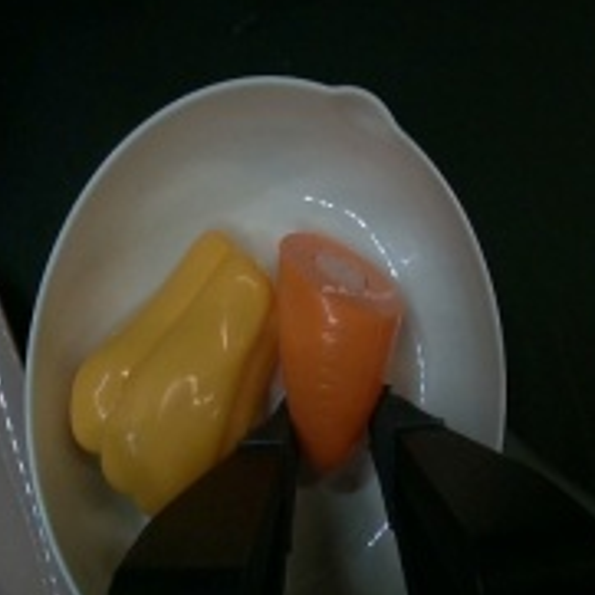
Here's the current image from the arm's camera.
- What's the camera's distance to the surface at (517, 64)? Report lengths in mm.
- About 169 millimetres from the camera.
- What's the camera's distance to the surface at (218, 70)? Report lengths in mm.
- About 173 millimetres from the camera.
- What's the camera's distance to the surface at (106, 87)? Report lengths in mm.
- About 174 millimetres from the camera.
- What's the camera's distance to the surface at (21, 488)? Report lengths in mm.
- About 151 millimetres from the camera.
